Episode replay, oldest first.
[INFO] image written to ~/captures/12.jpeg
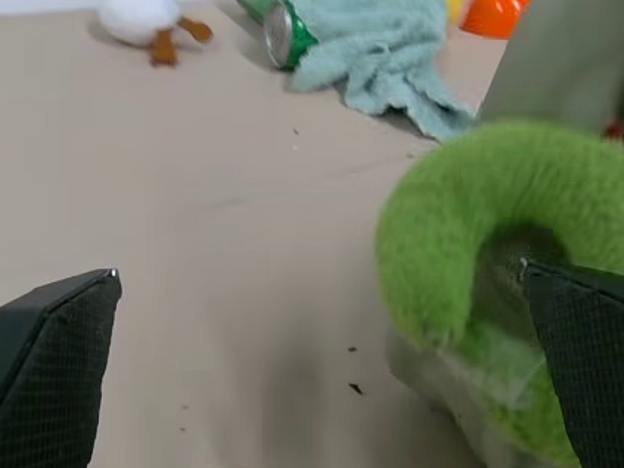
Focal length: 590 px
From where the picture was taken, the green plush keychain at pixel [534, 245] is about 12.0 cm away.
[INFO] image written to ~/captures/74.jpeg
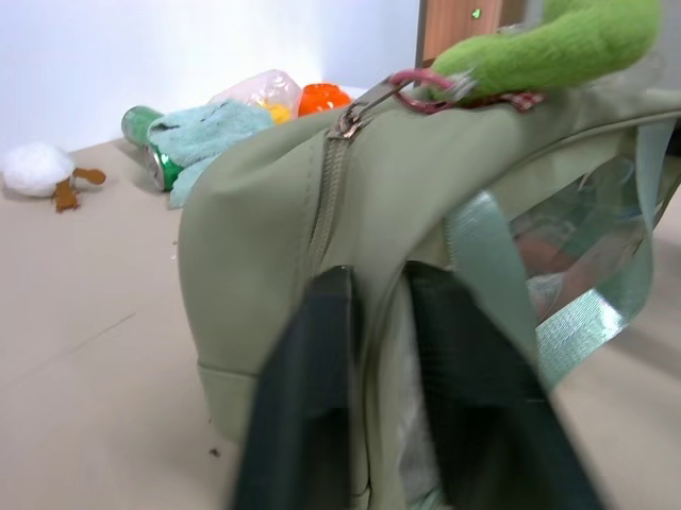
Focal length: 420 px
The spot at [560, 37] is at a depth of 10.6 cm.
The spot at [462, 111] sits 11.9 cm from the camera.
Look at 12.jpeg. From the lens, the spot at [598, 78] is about 12.5 cm away.
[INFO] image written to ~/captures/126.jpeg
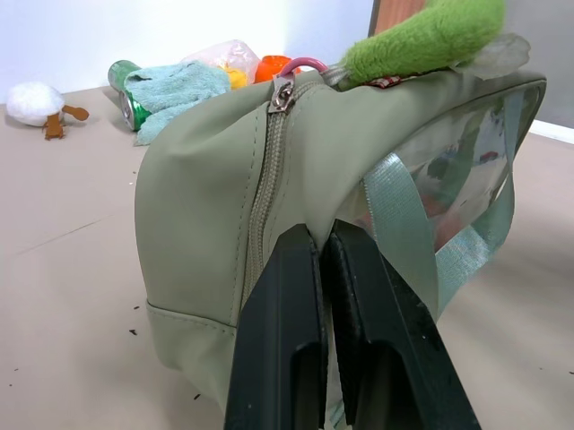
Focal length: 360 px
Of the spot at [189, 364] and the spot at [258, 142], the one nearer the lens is the spot at [258, 142].
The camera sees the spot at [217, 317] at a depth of 13.7 cm.
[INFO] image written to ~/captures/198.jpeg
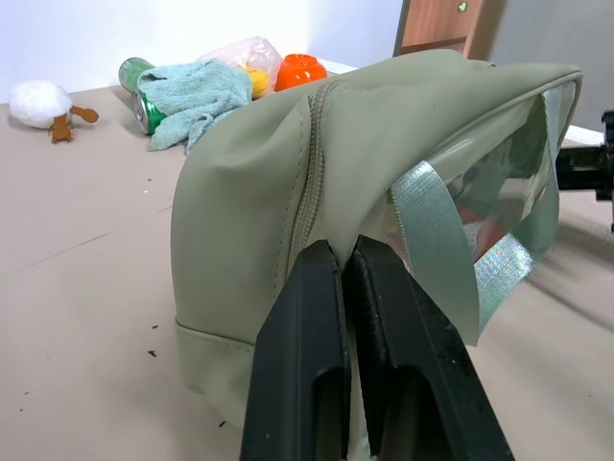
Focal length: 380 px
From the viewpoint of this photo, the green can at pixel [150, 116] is 42.8 cm away.
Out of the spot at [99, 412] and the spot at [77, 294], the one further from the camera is the spot at [77, 294].
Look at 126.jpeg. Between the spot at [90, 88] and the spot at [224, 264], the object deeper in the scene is the spot at [90, 88].
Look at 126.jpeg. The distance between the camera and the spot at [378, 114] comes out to 11.1 cm.
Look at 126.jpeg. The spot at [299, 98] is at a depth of 11.8 cm.
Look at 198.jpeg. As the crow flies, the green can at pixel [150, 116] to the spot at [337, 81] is 36.4 cm.
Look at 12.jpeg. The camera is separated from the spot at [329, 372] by 20.7 cm.
